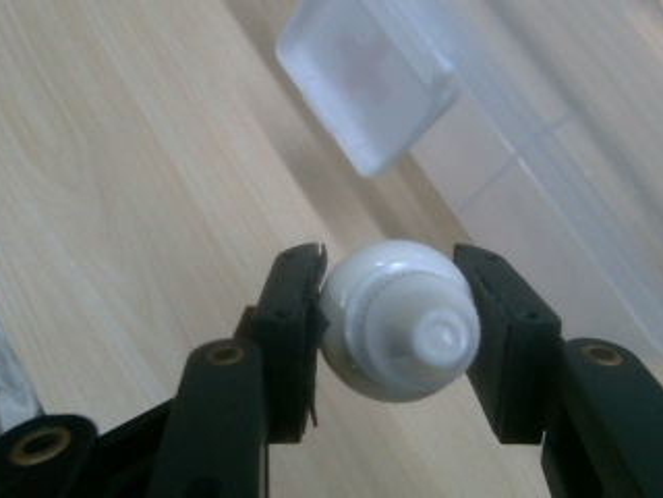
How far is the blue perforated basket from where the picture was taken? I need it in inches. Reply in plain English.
I can't find the blue perforated basket in this picture.
Between the spot at pixel (467, 436) and the small white bottle seen at (398, 318), how far is it? I need it in inches. Reply in plain English.
Looks like 6.6 in.
Out of the spot at pixel (378, 372) and the spot at pixel (249, 73), which one is the farther away? Reply in plain English.
My answer is the spot at pixel (249, 73).
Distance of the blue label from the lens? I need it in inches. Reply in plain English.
I'd need a view that shows the blue label, and this one doesn't.
